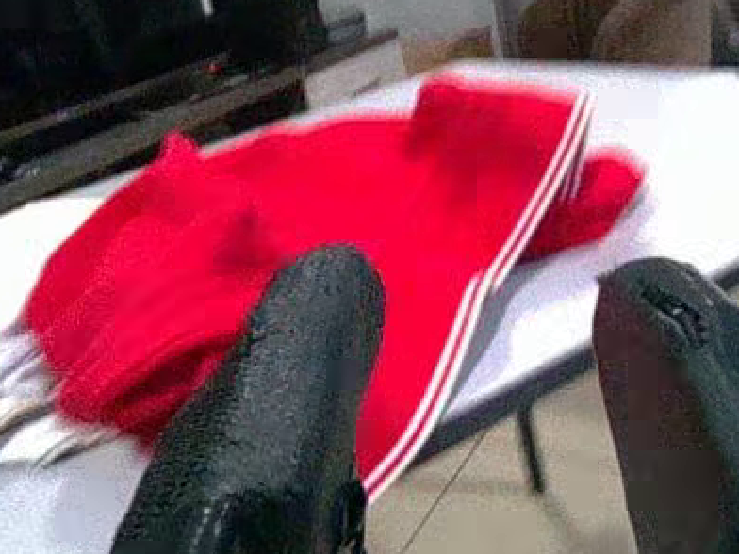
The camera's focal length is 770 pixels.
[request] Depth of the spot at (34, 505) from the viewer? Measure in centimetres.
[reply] 31.7 cm
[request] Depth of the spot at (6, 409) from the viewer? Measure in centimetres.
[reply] 35.6 cm
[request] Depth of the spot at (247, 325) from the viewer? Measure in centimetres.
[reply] 8.0 cm
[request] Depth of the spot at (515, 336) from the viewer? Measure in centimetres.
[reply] 34.5 cm
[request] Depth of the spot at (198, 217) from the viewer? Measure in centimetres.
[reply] 30.5 cm
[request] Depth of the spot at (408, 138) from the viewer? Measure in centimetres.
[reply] 40.3 cm
